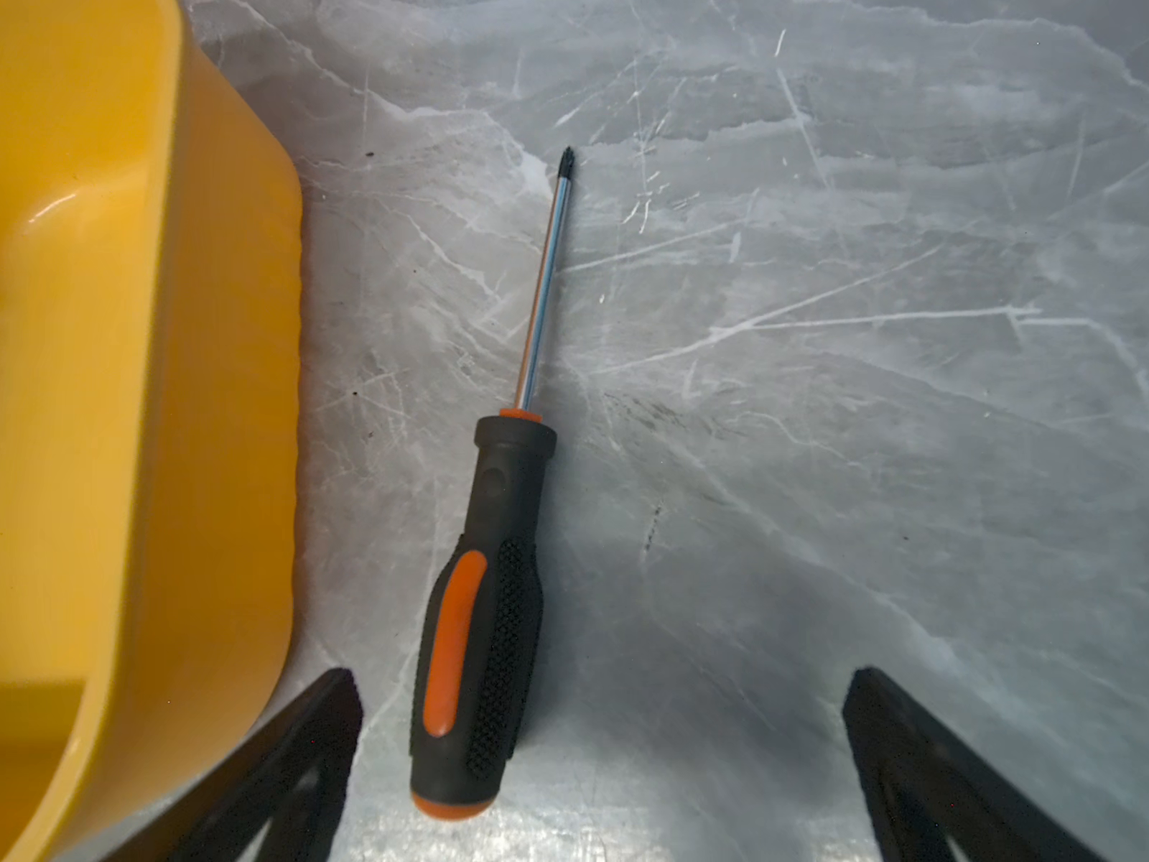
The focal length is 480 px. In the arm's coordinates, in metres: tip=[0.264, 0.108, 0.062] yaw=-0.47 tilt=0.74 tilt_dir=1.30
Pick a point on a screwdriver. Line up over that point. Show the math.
Screwdriver: at (485, 605)
Spot straight below the gripper: (638, 646)
Error right in the image ≈ -0.037 m
Error up in the image ≈ 0.013 m
Image right, in the arm's axes = (cos(yaw), sin(yaw)) = (cos(-0.47), sin(-0.47)) = (0.892, -0.453)
Image up, in the arm's axes = (-sin(yaw), cos(yaw)) = (0.453, 0.892)
Move = error right * image right + error up * image up = -0.037 * (0.892, -0.453) + 0.013 * (0.453, 0.892) = (-0.027, 0.028) m
Target = tip + move = (0.264, 0.108) + (-0.027, 0.028) = (0.237, 0.136) m
Length of the move = sqrt((-0.027)^2 + 0.028^2) = 0.039 m
Lined up before the move (within 0.02 m)? 0.039 >= 0.02, so no
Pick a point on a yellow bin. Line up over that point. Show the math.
Yellow bin: at (121, 192)
Spot straight below the gripper: (638, 646)
Error right in the image ≈ -0.225 m
Error up in the image ≈ 0.169 m
Image right, in the arm's axes = (cos(yaw), sin(yaw)) = (cos(-0.47), sin(-0.47)) = (0.892, -0.453)
Image up, in the arm's axes = (-sin(yaw), cos(yaw)) = (0.453, 0.892)
Move = error right * image right + error up * image up = -0.225 * (0.892, -0.453) + 0.169 * (0.453, 0.892) = (-0.124, 0.253) m
Target = tip + move = (0.264, 0.108) + (-0.124, 0.253) = (0.140, 0.361) m
Length of the move = sqrt((-0.124)^2 + 0.253^2) = 0.282 m
Lined up before the move (within 0.02 m)? 0.282 >= 0.02, so no
